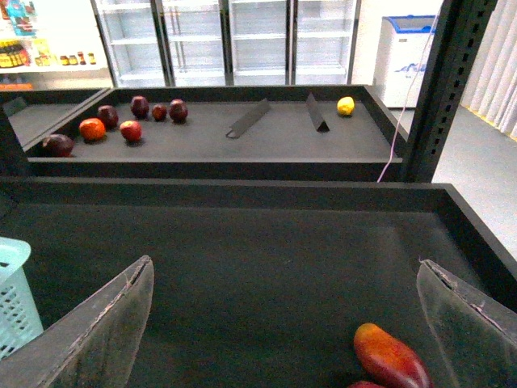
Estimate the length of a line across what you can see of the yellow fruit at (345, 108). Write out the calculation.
Actual size ≈ 8.3 cm
Edges: (345, 96), (345, 116)
Size in the image = 116 - 96 = 20 px
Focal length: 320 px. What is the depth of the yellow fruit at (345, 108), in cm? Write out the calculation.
Depth = focal length · actual size / size in the image = 320 · 8.3 / 20 = 132.8 cm
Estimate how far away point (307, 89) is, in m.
1.47
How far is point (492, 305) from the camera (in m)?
0.08
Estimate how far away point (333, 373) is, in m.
0.47
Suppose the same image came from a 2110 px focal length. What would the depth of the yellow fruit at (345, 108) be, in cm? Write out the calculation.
Depth = focal length · actual size / size in the image = 2110 · 8.3 / 20 = 875.6 cm
